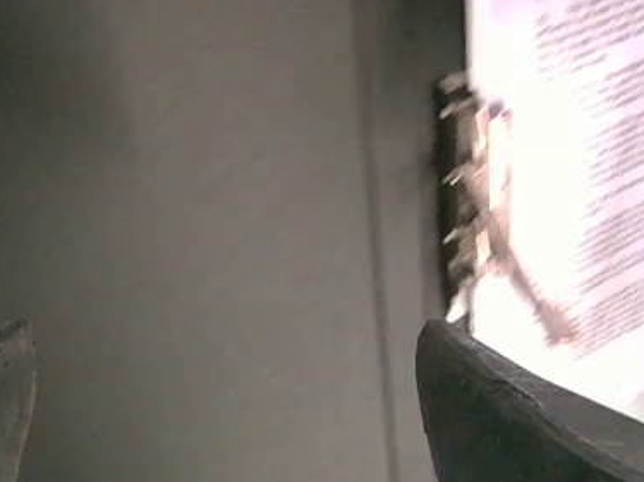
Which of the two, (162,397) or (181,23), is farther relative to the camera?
(162,397)

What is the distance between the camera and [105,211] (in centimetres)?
20.8

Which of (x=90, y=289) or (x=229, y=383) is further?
(x=229, y=383)

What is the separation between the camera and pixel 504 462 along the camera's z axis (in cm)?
10.4

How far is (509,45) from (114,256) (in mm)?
146

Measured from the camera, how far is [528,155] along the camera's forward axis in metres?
0.28

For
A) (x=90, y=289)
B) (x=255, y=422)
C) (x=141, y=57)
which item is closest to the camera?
(x=141, y=57)

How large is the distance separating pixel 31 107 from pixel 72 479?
13.2 cm

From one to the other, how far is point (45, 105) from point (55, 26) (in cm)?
2.1

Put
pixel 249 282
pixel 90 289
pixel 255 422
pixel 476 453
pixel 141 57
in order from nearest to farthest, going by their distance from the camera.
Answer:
pixel 476 453 < pixel 141 57 < pixel 90 289 < pixel 249 282 < pixel 255 422

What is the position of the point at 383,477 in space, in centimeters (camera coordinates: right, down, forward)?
(2.6, 10.4, 32.8)

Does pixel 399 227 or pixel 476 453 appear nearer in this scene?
pixel 476 453

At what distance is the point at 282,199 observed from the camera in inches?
9.35

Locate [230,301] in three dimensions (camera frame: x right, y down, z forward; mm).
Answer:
(-31, 20, 245)

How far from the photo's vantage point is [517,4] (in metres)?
0.25

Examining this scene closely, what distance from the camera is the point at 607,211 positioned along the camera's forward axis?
0.32 meters

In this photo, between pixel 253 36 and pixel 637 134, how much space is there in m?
0.17

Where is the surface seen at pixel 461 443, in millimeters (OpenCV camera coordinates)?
(22, 33, 123)

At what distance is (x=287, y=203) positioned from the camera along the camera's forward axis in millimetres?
239

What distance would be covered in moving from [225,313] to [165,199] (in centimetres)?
4.9

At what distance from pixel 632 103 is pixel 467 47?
8.6cm

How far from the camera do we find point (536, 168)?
0.934 feet

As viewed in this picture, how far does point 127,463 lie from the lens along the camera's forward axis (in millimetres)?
254
